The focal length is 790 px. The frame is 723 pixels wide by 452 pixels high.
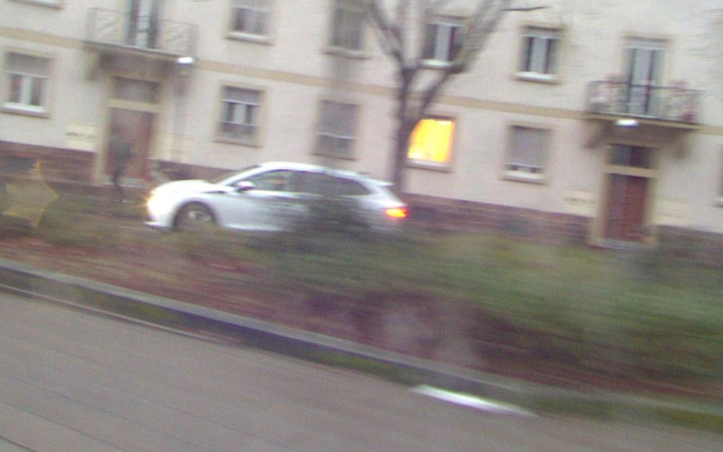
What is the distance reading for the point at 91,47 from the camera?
21557 millimetres

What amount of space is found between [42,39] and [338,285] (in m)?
18.8

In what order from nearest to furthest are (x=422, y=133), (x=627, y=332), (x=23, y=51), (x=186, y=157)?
(x=627, y=332) < (x=23, y=51) < (x=186, y=157) < (x=422, y=133)

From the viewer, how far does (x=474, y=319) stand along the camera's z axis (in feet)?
19.2

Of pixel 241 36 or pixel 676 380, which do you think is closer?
pixel 676 380

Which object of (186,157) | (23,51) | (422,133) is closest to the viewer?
(23,51)

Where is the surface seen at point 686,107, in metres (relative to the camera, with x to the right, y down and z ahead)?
(9.77, -3.45, 24.27)

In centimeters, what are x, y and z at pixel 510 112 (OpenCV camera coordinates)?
(461, -341, 2474)

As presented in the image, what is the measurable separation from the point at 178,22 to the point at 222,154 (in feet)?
13.0

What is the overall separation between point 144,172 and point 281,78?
4977mm

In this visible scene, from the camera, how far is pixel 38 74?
2212 cm

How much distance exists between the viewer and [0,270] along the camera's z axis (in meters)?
7.51

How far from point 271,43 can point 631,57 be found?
11.2m

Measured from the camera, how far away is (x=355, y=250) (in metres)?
7.91

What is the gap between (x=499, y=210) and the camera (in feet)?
81.7

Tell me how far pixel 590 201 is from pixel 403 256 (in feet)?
62.5

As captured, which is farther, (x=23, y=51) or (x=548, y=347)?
(x=23, y=51)

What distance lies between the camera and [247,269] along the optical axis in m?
9.92

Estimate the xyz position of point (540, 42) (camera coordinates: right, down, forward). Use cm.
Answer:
(557, -551, 2480)

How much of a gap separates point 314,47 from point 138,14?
7.42 meters

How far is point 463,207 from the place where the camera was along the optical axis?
81.6ft

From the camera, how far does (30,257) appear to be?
8.77 metres
